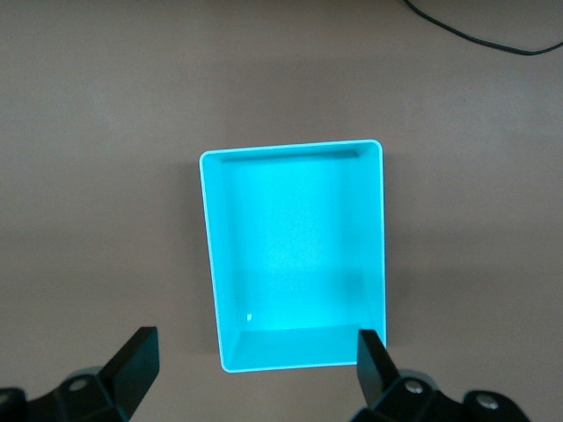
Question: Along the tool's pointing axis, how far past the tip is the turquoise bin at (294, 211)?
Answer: 0.398 metres.

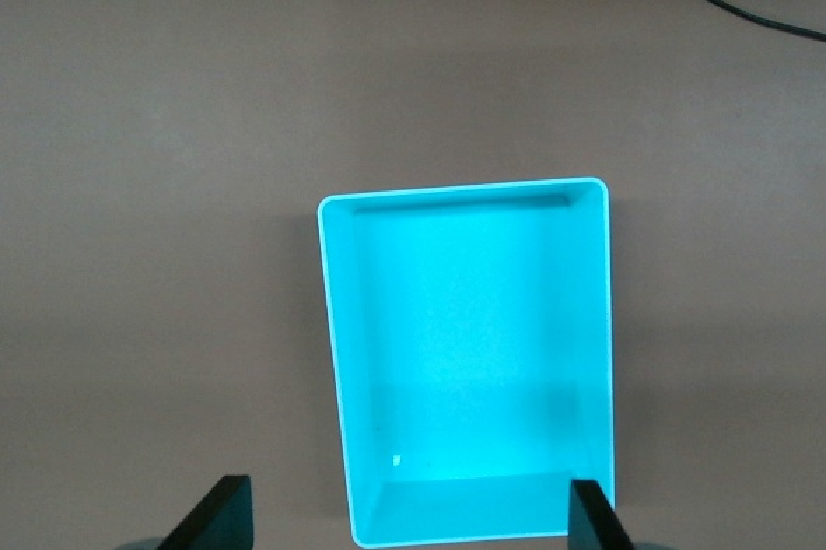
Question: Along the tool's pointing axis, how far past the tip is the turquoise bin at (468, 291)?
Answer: 0.398 metres.

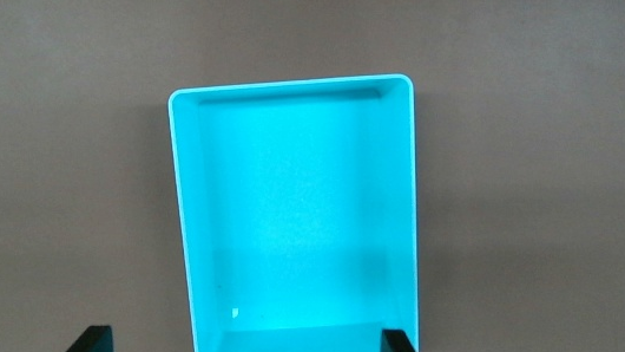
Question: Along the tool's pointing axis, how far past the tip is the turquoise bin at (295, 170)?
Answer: 0.398 metres.

